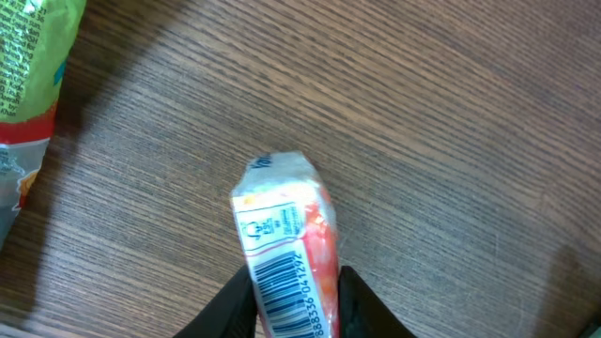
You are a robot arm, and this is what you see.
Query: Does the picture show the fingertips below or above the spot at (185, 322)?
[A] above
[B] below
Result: A
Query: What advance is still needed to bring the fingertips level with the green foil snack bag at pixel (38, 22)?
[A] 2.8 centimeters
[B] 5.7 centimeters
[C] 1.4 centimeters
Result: A
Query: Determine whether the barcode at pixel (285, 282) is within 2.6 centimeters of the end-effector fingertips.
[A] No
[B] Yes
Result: B
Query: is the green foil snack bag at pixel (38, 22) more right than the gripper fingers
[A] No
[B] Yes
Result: A
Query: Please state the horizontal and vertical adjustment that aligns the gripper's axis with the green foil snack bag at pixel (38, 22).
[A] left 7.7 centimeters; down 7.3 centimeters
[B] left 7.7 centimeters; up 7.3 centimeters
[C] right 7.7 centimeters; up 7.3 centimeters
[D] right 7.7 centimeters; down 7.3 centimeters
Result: B
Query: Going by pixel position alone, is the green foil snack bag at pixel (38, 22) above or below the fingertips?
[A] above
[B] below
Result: A
